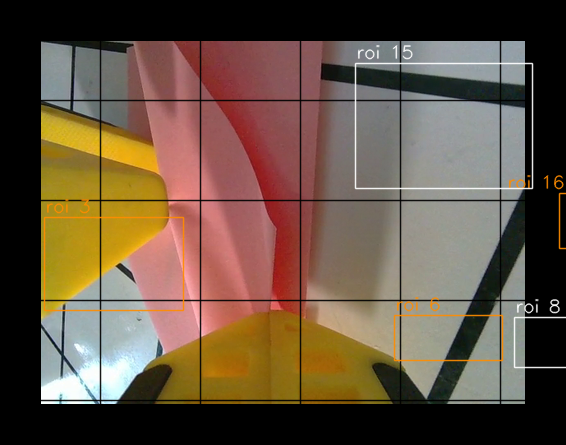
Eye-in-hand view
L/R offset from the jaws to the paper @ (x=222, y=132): 1.4 cm left
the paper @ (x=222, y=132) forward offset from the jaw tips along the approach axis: 3.3 cm
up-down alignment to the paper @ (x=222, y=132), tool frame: 4.9 cm up
